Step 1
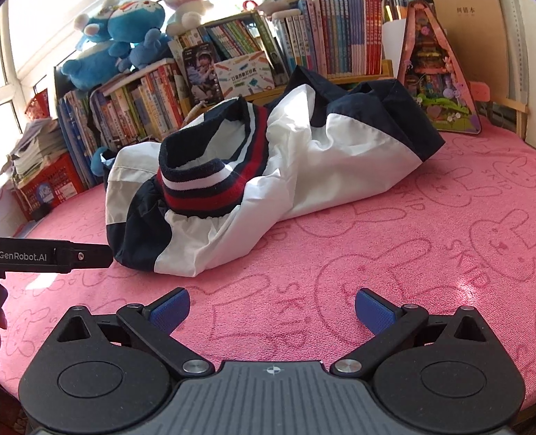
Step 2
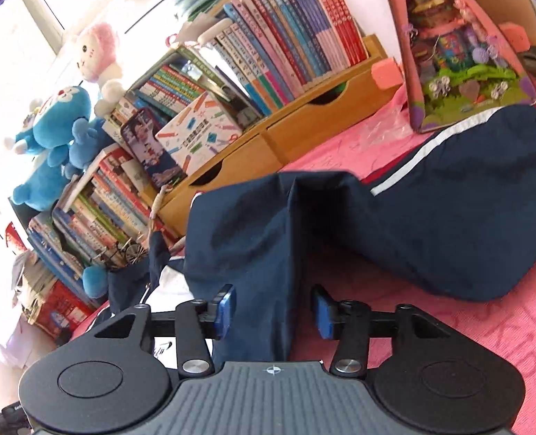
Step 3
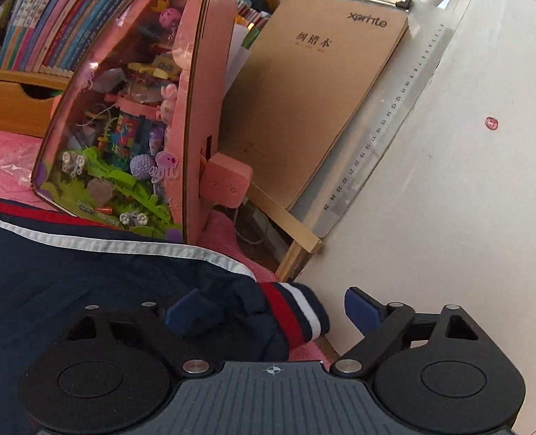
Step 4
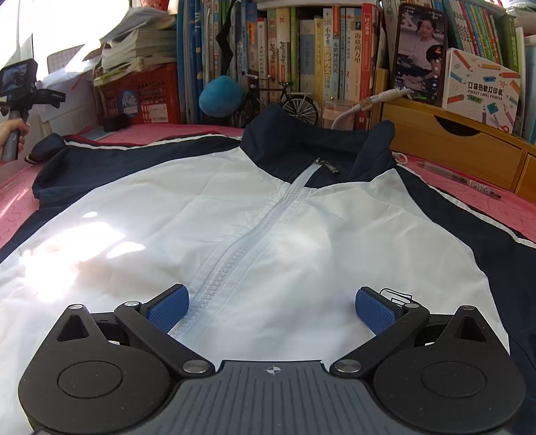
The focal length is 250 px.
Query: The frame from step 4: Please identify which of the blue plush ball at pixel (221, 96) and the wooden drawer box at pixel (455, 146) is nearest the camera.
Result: The wooden drawer box.
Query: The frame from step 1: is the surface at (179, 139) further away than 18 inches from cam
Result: No.
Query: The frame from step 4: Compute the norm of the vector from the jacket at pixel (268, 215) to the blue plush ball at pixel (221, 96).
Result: 11.3 inches.
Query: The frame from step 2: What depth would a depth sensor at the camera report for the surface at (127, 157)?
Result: 18.5 inches.
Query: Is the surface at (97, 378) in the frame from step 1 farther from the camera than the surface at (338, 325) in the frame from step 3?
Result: No.
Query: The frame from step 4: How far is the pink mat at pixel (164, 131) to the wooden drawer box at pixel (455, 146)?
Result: 20.0 inches.
